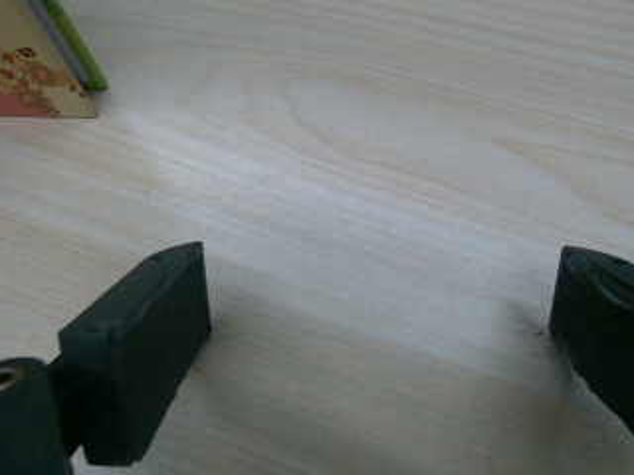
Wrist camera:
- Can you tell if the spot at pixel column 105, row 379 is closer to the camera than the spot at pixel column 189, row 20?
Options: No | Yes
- Yes
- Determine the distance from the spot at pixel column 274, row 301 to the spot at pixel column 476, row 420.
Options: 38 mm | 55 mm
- 55 mm
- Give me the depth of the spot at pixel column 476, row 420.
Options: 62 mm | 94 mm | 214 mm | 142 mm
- 94 mm
